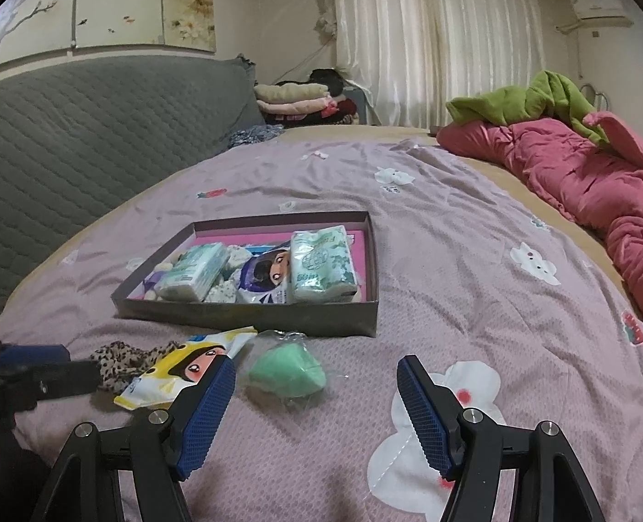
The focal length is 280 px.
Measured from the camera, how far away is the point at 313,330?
24.5cm

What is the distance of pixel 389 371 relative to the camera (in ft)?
0.674

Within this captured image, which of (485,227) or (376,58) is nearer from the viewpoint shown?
(485,227)

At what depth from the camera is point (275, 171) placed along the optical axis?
71.3 centimetres

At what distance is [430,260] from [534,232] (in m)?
0.252

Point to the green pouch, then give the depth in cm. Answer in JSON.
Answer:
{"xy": [289, 372], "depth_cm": 18.5}

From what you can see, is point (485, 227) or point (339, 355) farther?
point (485, 227)

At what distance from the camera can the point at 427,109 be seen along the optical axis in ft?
7.756

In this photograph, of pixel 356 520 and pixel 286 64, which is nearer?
pixel 356 520

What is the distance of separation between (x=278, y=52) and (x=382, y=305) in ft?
9.791

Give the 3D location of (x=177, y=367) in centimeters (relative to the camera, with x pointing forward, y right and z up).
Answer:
(18.4, -11.0, -7.9)

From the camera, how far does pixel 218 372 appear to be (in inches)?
3.91

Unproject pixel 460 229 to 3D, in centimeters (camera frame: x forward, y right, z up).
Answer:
(40.1, 21.5, 5.2)

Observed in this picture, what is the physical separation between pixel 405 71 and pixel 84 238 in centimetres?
283.3

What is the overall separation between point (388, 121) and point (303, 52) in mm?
1130

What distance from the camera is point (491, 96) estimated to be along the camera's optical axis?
765 mm

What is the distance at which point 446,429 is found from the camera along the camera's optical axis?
66 millimetres

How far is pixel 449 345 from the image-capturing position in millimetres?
227
